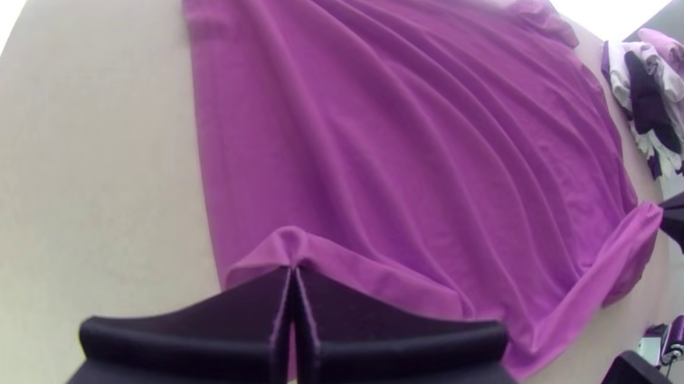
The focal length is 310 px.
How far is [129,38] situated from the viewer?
0.658 feet

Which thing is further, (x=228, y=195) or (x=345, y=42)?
(x=345, y=42)

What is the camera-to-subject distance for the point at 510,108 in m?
0.29

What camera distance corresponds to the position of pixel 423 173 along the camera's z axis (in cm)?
23.4

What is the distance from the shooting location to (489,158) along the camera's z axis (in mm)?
257

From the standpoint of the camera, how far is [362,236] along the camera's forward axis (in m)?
0.20

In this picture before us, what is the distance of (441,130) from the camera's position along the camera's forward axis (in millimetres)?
249

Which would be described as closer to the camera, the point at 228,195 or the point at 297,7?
the point at 228,195

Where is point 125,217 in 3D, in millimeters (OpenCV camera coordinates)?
(-144, 17, 172)

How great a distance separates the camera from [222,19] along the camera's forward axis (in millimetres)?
226

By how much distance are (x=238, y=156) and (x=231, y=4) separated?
0.15 metres

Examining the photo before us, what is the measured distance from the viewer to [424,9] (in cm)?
29.6

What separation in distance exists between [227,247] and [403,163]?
140mm

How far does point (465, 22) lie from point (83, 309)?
1.514 feet

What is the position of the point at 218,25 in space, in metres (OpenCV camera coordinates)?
(-0.100, -0.144, 0.224)

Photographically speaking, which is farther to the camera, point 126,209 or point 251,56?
point 251,56

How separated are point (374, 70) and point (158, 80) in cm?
17.3

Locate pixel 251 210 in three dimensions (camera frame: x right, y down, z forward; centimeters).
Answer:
(-5.9, 1.2, 19.7)

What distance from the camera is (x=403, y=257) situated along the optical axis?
21.1cm

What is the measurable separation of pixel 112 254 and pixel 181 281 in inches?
2.10

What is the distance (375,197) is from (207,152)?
0.12 meters
